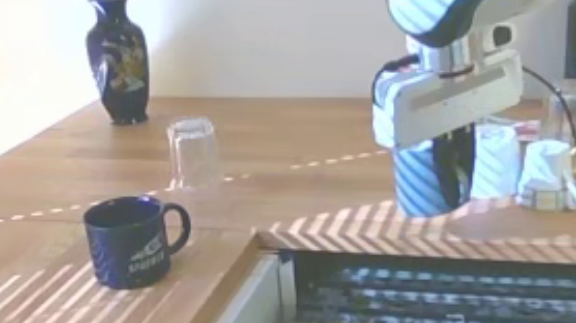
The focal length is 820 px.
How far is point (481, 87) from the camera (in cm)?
94.4
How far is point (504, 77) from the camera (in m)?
0.958
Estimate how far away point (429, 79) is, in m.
0.902
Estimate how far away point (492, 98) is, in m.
0.956
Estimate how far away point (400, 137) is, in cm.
90.2
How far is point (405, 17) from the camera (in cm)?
76.4
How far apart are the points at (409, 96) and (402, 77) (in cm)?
2.1
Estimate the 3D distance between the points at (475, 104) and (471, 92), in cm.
1.7
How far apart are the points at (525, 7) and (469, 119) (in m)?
0.172
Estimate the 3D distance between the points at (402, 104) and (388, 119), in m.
0.023
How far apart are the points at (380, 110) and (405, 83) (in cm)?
3.9
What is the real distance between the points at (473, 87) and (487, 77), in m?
0.025
